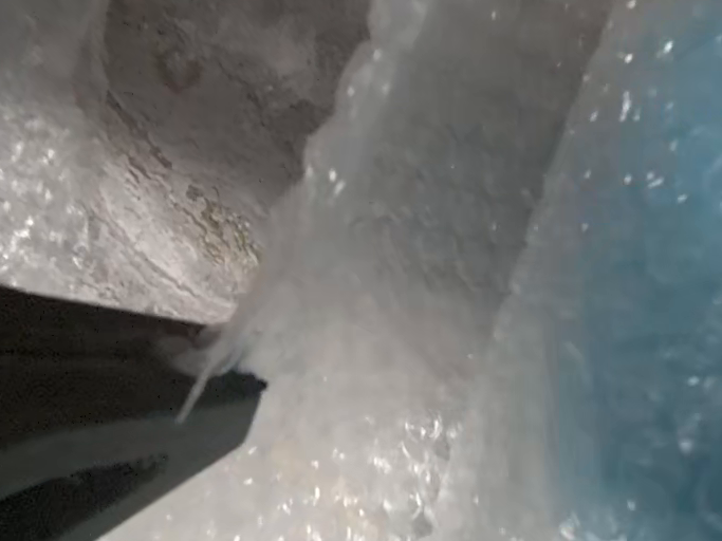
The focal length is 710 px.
(1) Tell me the distance from the camera to pixel [140, 28].
Solution: about 214 millimeters
(2) What distance is there between pixel [174, 57] and pixel [140, 28]?
Solution: about 14 millimeters
(3) Say the depth of pixel [174, 57].
Solution: about 211 millimeters
(4) How far is it from pixel [124, 276] over to pixel [271, 156]?
Solution: about 56 millimeters
(5) Depth estimate for pixel [271, 156], please.
Solution: about 202 millimeters
(6) How far away does pixel [124, 276] sit from the point where this was shot?
Solution: about 214 millimeters
